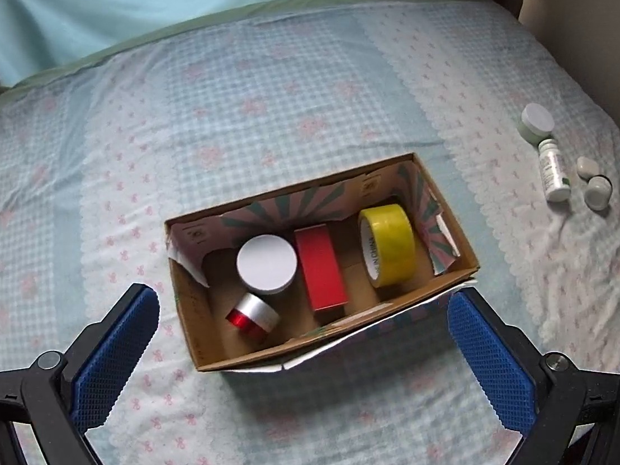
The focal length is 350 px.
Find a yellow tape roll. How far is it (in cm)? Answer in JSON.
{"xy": [387, 235], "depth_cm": 36.3}
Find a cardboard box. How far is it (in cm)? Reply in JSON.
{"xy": [203, 240], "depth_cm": 41.9}
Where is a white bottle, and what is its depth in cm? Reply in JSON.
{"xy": [557, 190], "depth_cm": 45.5}
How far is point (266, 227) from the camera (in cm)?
43.9
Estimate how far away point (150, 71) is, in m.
0.628
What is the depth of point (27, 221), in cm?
46.4
